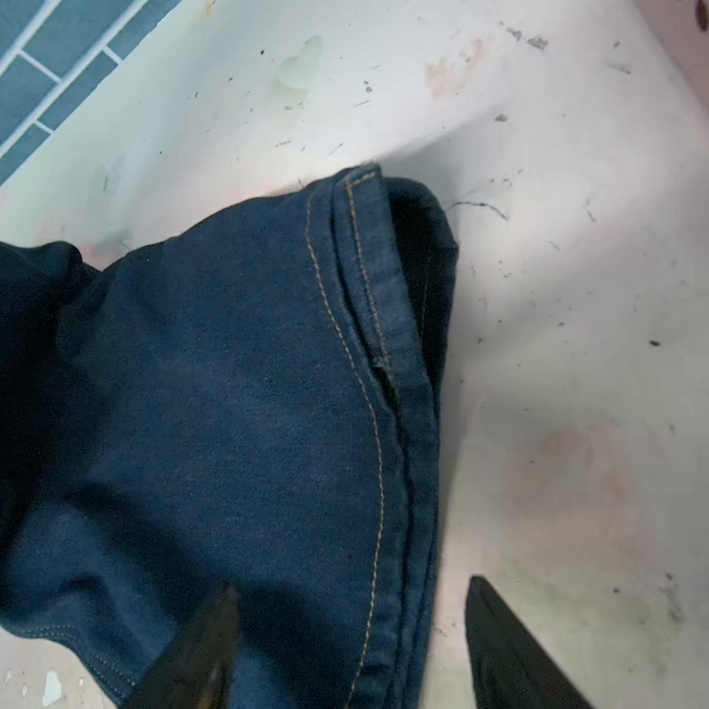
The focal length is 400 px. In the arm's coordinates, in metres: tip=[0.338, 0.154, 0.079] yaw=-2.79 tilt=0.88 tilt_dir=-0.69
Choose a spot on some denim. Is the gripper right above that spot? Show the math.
Denim: pixel (249, 328)
Going straight down, the gripper lands at: (428, 558)
Offset right in the image ≈ -0.067 m
Offset up in the image ≈ 0.087 m
Image right, in the arm's axes = (cos(yaw), sin(yaw)) = (cos(-2.79), sin(-2.79)) = (-0.939, -0.344)
Image up, in the arm's axes = (-sin(yaw), cos(yaw)) = (0.344, -0.939)
Move = offset right * image right + offset up * image up = -0.067 * (-0.939, -0.344) + 0.087 * (0.344, -0.939) = (0.093, -0.059) m
New position = tip + move = (0.338, 0.154) + (0.093, -0.059) = (0.431, 0.095) m
Length of the move = sqrt(0.093^2 + (-0.059)^2) = 0.110 m
Lined up (within 0.02 m)? 0.110 >= 0.02, so no
